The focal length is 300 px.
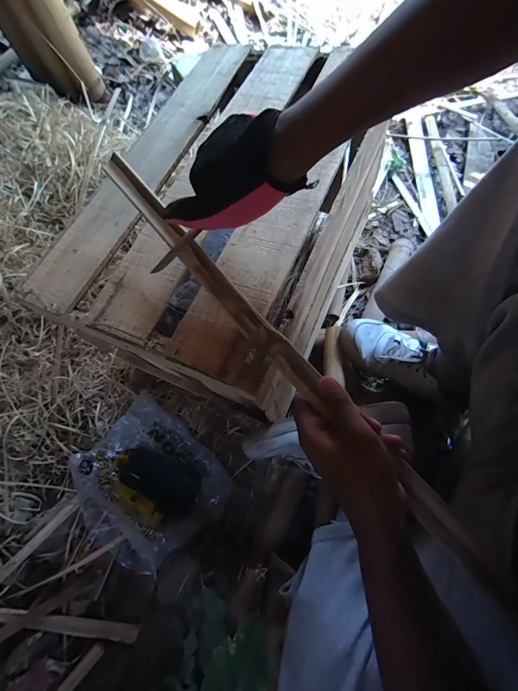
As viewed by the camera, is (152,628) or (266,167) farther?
(152,628)

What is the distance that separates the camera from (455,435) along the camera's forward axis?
1.968 ft

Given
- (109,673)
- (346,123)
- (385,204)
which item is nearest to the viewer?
(346,123)

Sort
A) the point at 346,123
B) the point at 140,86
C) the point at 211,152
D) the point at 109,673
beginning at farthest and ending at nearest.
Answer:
the point at 140,86, the point at 109,673, the point at 211,152, the point at 346,123

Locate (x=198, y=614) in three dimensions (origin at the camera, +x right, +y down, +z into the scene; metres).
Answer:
(-0.110, 0.487, 0.543)

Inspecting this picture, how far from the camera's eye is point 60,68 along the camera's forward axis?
1.002m

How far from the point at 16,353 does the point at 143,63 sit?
3.910 feet

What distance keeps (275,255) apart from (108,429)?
0.556 metres

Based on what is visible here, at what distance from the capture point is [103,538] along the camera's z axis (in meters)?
0.603

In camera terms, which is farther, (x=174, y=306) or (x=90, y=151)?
(x=90, y=151)

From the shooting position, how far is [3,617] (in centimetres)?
57.2

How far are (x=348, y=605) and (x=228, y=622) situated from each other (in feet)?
0.819

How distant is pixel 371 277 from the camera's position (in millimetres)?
789

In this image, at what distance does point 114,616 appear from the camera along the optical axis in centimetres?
57.5

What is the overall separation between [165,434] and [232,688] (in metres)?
0.404

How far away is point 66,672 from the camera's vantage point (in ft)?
1.772

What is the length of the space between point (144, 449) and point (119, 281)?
16.06 inches

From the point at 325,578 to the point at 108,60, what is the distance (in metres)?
1.745

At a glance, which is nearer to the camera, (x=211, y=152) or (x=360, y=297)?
(x=211, y=152)

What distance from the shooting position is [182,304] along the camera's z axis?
63.6 cm

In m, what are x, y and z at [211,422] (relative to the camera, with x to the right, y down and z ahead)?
(-0.107, 0.173, 0.673)

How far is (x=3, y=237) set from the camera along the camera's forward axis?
0.723m

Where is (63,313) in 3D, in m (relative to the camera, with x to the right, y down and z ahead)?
(-0.248, -0.040, 0.381)
